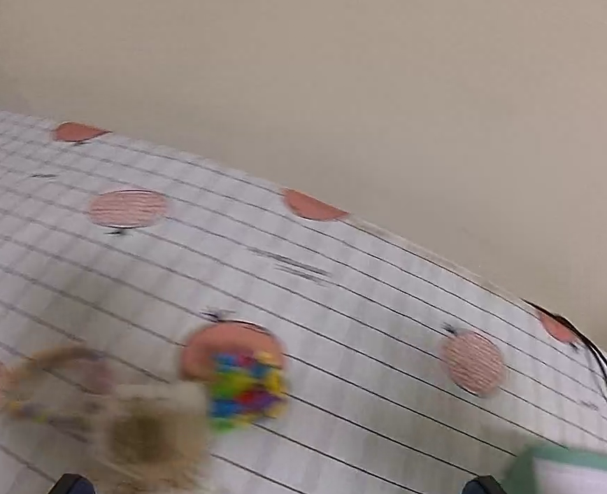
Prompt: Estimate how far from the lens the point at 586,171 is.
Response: 0.382 m

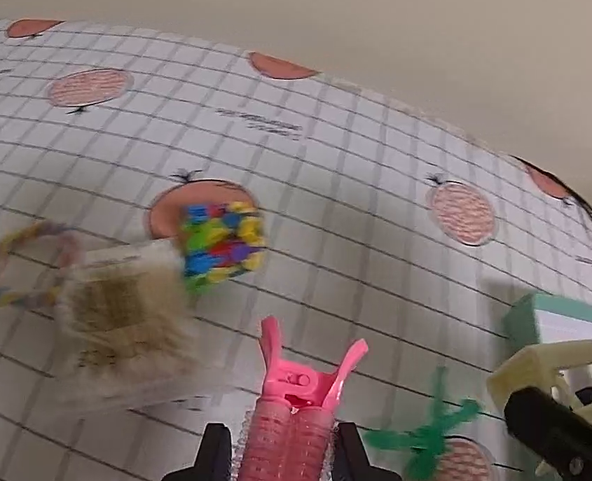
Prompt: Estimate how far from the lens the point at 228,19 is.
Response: 0.420 m

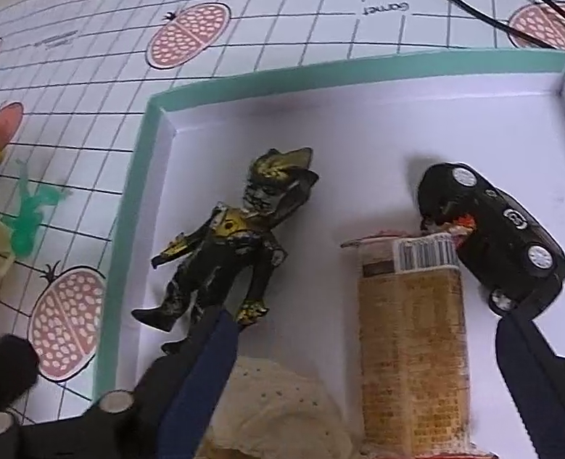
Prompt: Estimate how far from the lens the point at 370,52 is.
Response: 0.249 m

